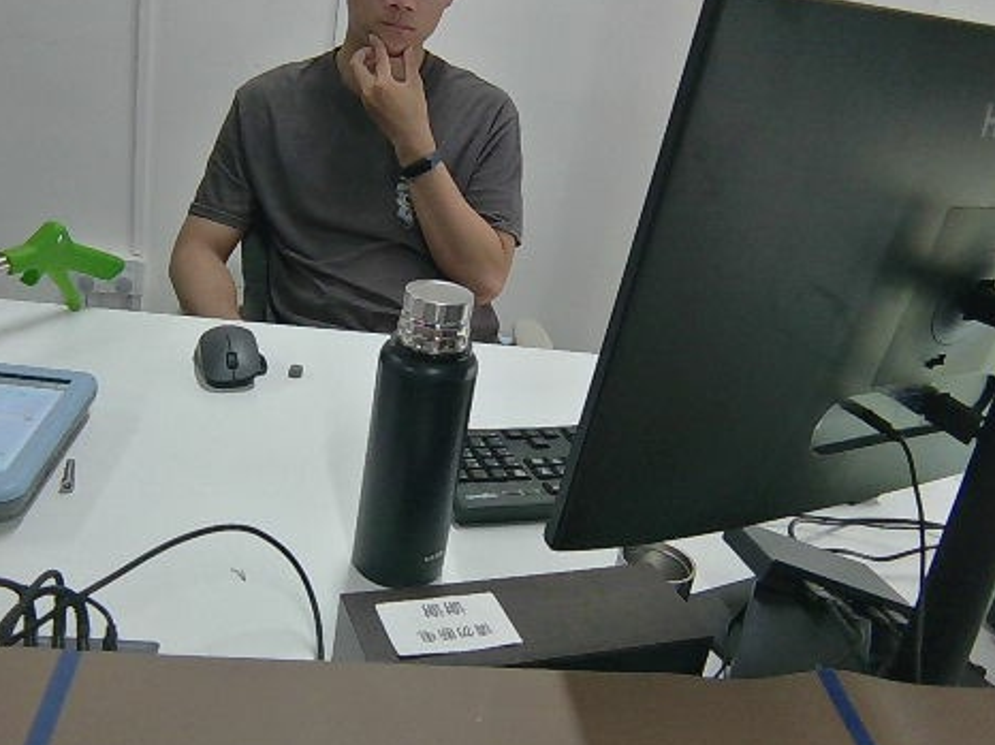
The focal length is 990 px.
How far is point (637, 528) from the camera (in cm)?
58.7
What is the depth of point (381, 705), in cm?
48.1
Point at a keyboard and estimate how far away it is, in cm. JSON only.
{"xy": [509, 468], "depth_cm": 88.6}
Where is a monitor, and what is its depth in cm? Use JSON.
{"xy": [776, 255], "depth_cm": 52.1}
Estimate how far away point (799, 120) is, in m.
0.484
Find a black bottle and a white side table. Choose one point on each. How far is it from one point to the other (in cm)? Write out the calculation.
Black bottle: at (413, 432), depth ≈ 68.4 cm
White side table: at (178, 492), depth ≈ 81.4 cm
Gap in the image plane ≈ 20.5 cm
Depth gap = 81.4 − 68.4 = 13.0 cm
Total distance = √(gap in the image plane² + depth gap²) = √(20.5² + 13.0²) = 24.3 cm
